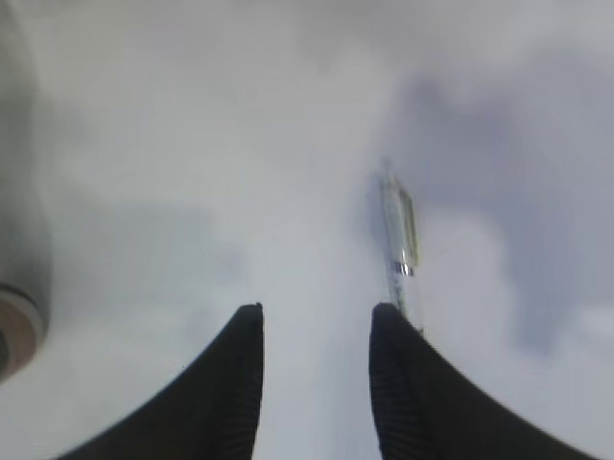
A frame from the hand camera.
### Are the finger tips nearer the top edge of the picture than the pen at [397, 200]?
no

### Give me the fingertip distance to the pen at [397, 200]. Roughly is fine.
6 inches

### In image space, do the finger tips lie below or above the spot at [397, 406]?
above

